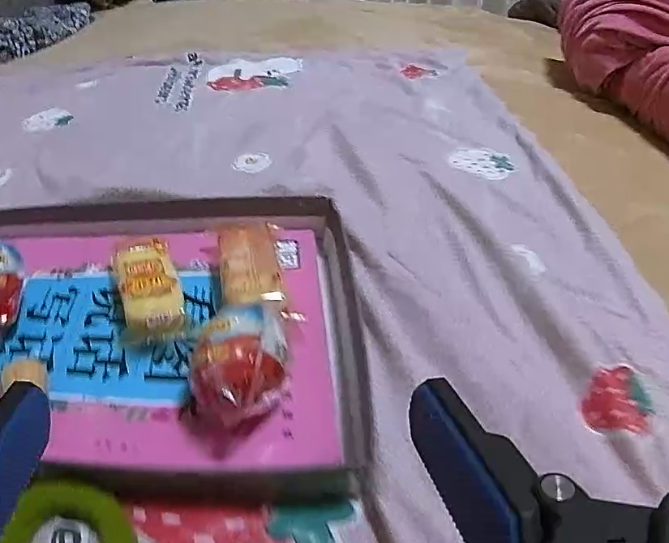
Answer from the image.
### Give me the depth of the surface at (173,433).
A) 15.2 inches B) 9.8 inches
B)

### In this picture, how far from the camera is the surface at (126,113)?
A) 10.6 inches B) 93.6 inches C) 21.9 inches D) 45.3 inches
C)

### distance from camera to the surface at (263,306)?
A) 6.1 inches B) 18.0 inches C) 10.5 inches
C)

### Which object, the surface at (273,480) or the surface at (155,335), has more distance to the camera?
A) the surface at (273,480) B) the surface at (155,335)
B)

